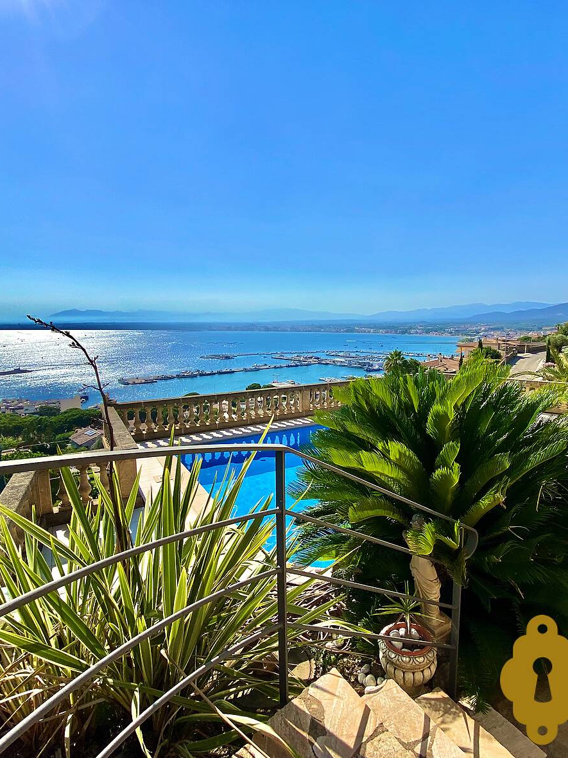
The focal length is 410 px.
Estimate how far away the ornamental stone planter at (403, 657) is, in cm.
196.7
